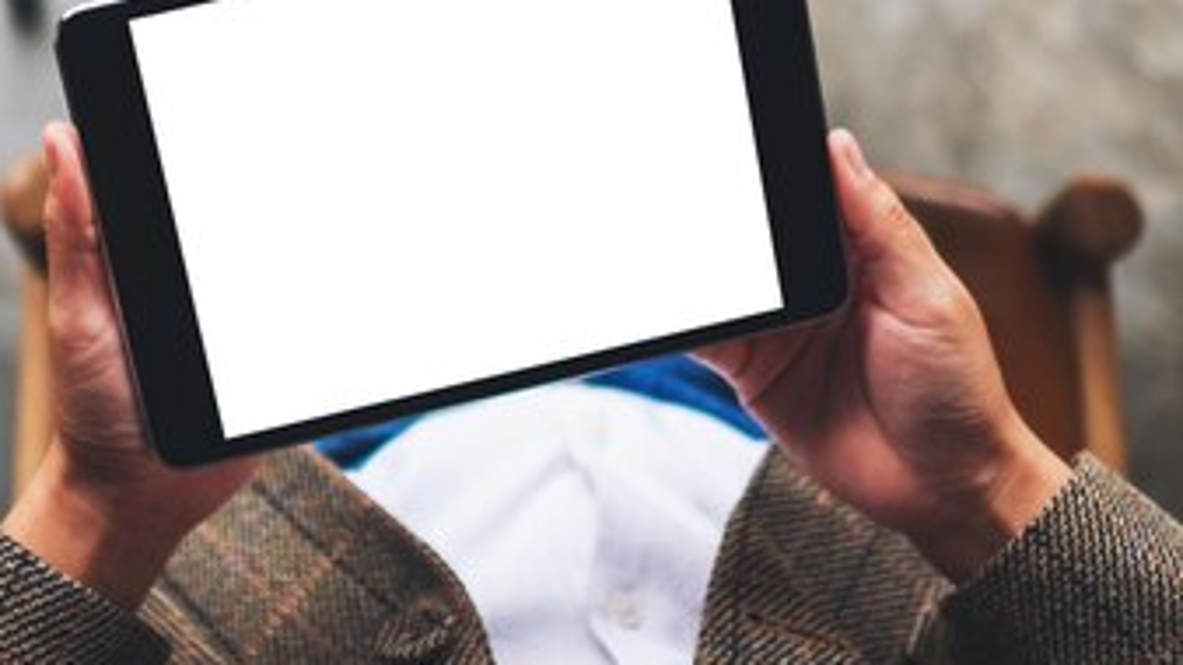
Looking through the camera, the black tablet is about 54.3 cm away.
